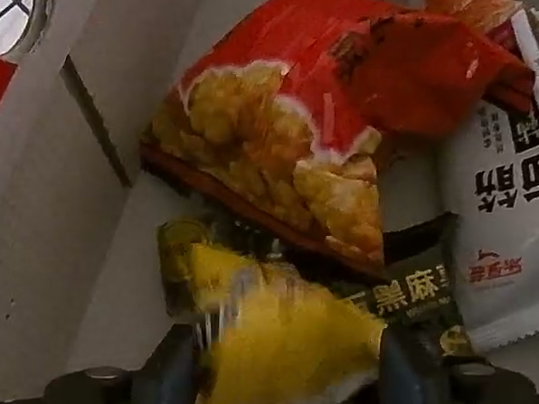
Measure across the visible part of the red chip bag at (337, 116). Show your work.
Real span: about 7.1 cm
Edge pixels: (276, 232), (397, 6)
Apparent span = sqrt((397 - 276)^2 + (232 - 6)^2) = 256 px
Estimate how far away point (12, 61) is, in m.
0.141
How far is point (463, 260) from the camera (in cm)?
20.5
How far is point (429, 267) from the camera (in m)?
0.186
